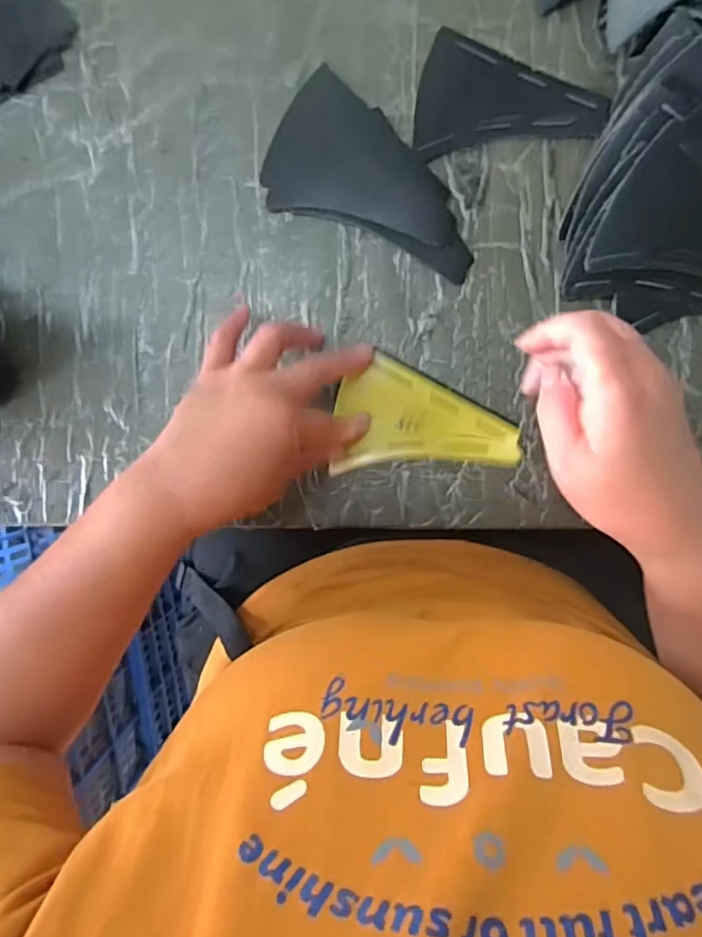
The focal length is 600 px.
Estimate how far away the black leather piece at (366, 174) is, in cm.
40.3
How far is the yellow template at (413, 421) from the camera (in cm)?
40.2
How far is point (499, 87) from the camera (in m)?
0.391
